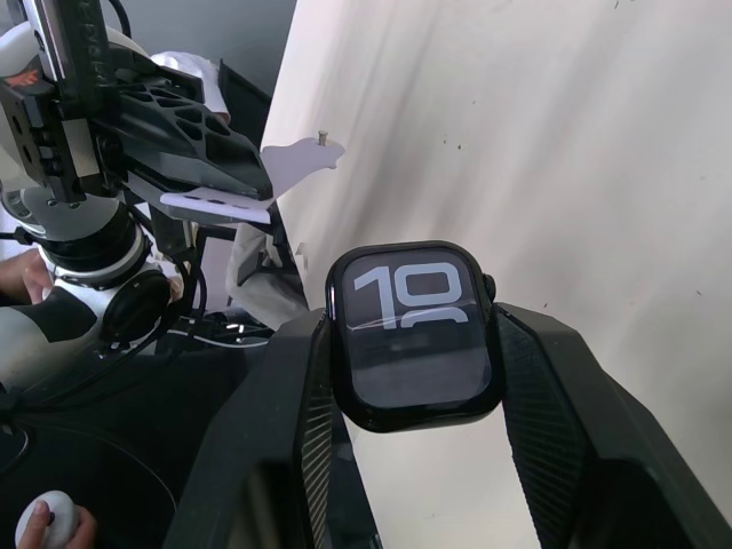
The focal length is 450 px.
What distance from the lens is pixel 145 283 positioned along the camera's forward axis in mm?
335

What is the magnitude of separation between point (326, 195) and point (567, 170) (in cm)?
26.2

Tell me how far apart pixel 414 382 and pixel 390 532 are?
0.558 ft

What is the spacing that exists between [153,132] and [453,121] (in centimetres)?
14.6

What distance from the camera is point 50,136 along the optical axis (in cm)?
13.5

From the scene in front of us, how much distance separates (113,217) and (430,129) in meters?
0.21

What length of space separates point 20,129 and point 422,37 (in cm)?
21.9

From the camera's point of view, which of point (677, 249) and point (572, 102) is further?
point (572, 102)

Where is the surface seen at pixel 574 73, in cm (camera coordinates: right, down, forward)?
(7.3, -7.0, 15.6)

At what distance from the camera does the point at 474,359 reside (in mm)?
89

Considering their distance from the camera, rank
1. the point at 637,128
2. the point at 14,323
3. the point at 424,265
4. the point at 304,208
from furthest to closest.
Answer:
the point at 304,208 → the point at 14,323 → the point at 637,128 → the point at 424,265

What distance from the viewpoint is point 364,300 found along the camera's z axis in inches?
3.87

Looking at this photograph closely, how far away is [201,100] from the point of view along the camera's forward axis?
0.17 metres

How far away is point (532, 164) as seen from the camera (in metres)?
0.17

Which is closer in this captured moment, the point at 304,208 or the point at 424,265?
the point at 424,265

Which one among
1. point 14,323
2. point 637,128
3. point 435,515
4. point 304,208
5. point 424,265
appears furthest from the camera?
point 304,208

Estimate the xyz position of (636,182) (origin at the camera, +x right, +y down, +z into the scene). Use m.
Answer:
(0.078, -0.027, 0.130)

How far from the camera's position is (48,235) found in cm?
26.9

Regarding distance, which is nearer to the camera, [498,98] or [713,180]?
[713,180]

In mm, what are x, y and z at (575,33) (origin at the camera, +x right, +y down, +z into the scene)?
(74, -86, 158)

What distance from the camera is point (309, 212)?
0.42 m

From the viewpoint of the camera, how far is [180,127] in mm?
127

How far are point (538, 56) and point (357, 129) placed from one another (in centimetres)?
19.0
